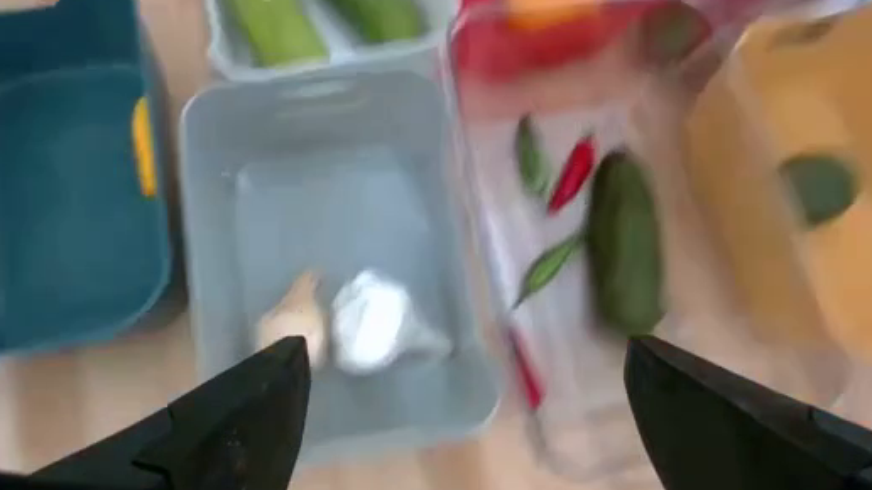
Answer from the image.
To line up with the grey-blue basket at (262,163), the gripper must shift left.
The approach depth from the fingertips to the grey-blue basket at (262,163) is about 0.258 m.
